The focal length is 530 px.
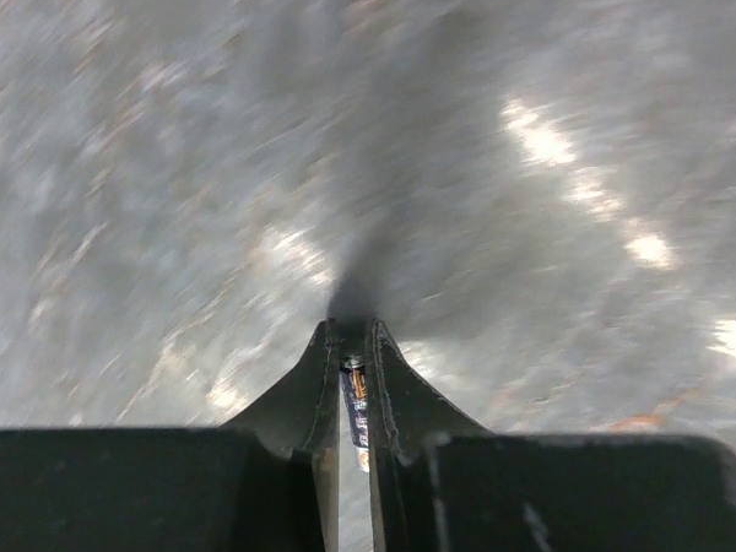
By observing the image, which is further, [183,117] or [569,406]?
[569,406]

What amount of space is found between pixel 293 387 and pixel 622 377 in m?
0.10

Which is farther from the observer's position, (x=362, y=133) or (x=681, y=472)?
(x=362, y=133)

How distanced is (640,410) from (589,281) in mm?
45

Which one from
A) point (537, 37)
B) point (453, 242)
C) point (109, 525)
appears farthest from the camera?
point (453, 242)

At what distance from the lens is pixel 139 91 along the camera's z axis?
0.13 meters

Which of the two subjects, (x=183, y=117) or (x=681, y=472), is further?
(x=183, y=117)

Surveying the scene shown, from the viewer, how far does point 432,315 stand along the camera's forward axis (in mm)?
147

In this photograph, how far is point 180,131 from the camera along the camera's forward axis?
0.13 meters

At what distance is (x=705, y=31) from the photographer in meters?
0.11

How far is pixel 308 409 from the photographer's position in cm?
8.5

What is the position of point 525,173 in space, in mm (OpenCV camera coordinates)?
(38, -25, 129)

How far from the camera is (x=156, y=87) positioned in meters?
0.13

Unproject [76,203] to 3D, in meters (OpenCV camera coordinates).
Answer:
(-0.081, -0.020, 0.144)

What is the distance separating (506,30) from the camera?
0.383 feet

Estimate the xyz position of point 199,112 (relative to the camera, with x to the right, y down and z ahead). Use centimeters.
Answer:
(-4.2, -4.1, 13.1)

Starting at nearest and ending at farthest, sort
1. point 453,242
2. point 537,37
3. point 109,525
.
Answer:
point 109,525 → point 537,37 → point 453,242

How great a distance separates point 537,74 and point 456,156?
0.083 ft

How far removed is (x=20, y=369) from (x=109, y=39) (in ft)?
0.37

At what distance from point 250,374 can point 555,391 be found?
90 millimetres

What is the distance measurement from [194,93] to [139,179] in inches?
1.12

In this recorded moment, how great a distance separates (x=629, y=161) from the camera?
125 mm

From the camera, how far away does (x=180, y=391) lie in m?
0.17
